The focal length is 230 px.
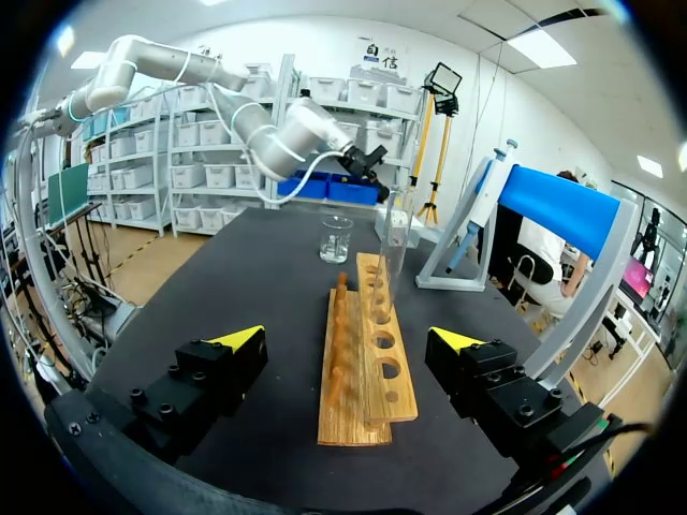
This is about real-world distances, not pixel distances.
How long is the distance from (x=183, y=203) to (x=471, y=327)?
9.063ft

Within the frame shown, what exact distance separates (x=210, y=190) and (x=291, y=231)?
5.680 ft

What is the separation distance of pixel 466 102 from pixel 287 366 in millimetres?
2872

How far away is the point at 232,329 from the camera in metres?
0.263

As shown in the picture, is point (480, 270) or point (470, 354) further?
point (480, 270)

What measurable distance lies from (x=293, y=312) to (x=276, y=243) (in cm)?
24.1

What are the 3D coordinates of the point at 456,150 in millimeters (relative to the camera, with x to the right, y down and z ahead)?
(1229, -1136, 2173)

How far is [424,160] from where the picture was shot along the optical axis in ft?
7.184

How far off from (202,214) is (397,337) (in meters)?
2.272

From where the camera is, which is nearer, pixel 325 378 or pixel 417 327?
pixel 325 378

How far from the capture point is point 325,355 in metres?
0.242

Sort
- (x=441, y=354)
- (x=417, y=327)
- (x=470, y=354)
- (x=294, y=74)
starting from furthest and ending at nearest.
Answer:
(x=294, y=74)
(x=417, y=327)
(x=441, y=354)
(x=470, y=354)

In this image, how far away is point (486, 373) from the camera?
0.198 ft

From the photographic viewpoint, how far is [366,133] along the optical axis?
166.5 cm

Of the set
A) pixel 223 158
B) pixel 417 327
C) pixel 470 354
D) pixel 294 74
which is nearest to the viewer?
pixel 470 354

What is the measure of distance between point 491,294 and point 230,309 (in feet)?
1.662

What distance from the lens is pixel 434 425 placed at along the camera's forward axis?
0.570 ft

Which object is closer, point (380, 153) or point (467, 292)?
point (467, 292)

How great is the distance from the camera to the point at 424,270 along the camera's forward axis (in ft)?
1.386

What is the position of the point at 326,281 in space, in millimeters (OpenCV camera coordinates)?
(-38, 55, 404)

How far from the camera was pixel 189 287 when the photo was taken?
12.53 inches

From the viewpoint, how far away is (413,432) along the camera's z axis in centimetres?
16.7

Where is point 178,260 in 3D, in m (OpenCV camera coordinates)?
(-1.519, 0.081, 1.621)
